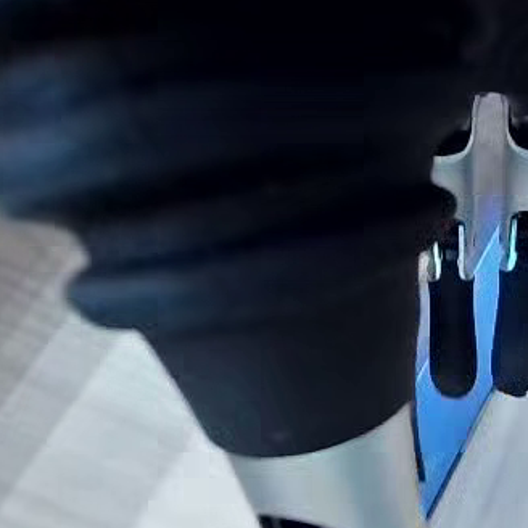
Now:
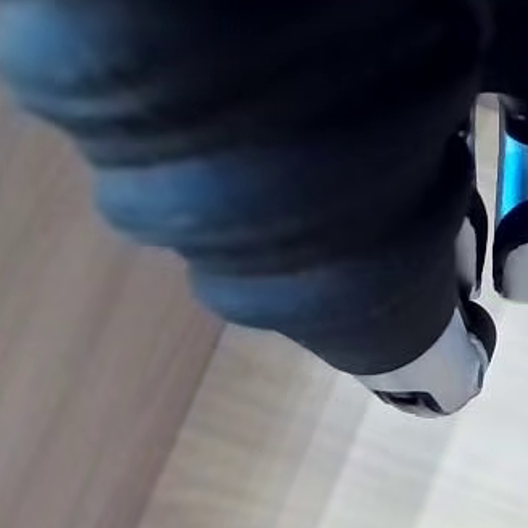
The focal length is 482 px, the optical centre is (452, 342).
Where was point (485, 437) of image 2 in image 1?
[242, 500]
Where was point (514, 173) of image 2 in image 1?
moved
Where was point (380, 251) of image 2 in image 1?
on the gripper
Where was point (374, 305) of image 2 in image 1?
on the gripper
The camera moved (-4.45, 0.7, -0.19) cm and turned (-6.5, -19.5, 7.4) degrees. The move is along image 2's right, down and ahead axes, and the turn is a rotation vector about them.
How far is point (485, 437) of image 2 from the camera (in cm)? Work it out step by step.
Match in image 1: (242, 500)
Lens distortion: small
Corrected for the turn = (242, 500) rotated by (6.5, 19.5, -7.4) degrees = (437, 445)
Parallax in x = 437 − 485 = -48 px
Pixels from centre = 437 − 452 = -15 px
Depth = (focal length × move right − pixels from centre × move ahead) / parallax = (482 × (-4.45) − (-15) × (-0.19)) / (-48) = (-2144.9 − 2.85) / (-48) = -2147.75 / (-48) = 44.7 cm
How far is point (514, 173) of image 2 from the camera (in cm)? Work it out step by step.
Match in image 1: it moved, so can't triangulate
Estimated depth ≈ 12.0 cm
